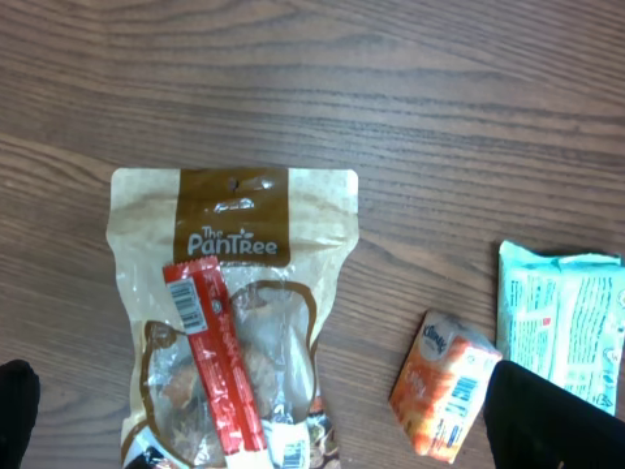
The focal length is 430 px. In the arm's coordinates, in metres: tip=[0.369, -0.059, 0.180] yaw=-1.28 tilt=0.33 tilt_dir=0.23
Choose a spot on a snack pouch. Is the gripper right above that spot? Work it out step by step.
Snack pouch: at (227, 214)
Spot straight below the gripper: (248, 257)
Offset right in the image ≈ -0.013 m
Offset up in the image ≈ 0.025 m
Image right, in the arm's axes = (cos(yaw), sin(yaw)) = (cos(-1.28), sin(-1.28)) = (0.287, -0.958)
Image up, in the arm's axes = (-sin(yaw), cos(yaw)) = (0.958, 0.287)
Move = offset right × image right + offset up × image up = -0.013 × (0.287, -0.958) + 0.025 × (0.958, 0.287) = (0.020, 0.020) m
Target = tip + move = (0.369, -0.059) + (0.020, 0.020) = (0.389, -0.039) m
Length of the move = √(0.020² + 0.020²) = 0.028 m
Lined up (within 0.02 m)? 0.028 ≥ 0.02, so no
